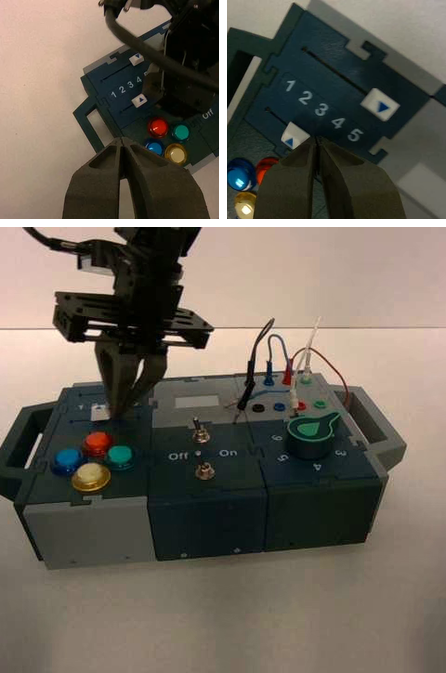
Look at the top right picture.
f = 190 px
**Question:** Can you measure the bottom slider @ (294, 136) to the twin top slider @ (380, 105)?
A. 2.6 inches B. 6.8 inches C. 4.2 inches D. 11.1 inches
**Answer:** A

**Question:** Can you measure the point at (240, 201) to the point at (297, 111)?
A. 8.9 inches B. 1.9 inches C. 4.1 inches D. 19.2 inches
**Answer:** C

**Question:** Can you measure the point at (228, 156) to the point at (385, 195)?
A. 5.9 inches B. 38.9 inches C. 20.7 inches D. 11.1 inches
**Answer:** A

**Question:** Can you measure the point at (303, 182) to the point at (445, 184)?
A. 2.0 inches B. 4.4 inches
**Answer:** B

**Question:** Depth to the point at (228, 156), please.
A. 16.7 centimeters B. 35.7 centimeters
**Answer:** A

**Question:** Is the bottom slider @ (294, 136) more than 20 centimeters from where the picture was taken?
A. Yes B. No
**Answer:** B

